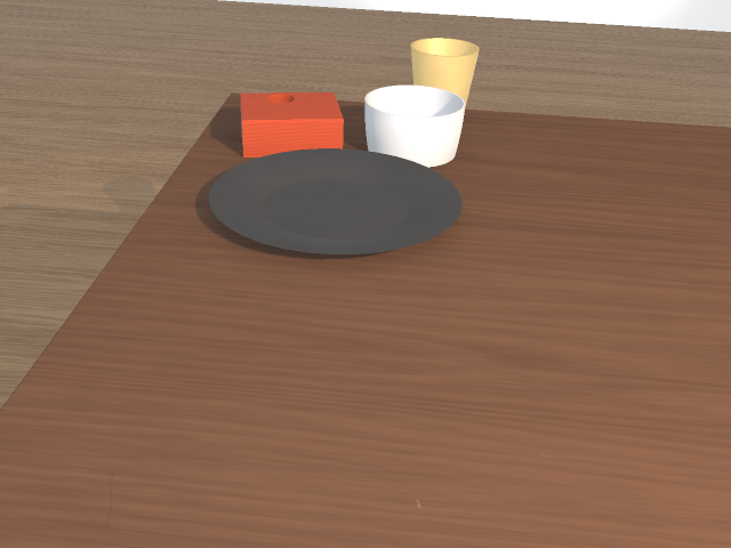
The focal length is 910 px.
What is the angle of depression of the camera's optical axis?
29 degrees
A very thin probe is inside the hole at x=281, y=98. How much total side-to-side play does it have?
1.3 inches
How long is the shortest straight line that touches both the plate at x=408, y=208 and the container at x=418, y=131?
0.4 inches
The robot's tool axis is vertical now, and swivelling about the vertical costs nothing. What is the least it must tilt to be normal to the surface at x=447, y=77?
82 degrees
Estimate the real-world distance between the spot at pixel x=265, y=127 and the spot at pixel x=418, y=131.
7.0 inches
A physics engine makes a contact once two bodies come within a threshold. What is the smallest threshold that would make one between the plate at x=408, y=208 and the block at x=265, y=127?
0.7 inches
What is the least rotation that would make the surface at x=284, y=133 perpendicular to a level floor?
0 degrees
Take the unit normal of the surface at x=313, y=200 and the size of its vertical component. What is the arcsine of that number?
90 degrees
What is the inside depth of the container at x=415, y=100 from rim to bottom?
2.4 inches
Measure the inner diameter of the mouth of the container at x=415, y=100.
4.5 inches
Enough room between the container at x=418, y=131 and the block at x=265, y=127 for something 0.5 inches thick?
Yep
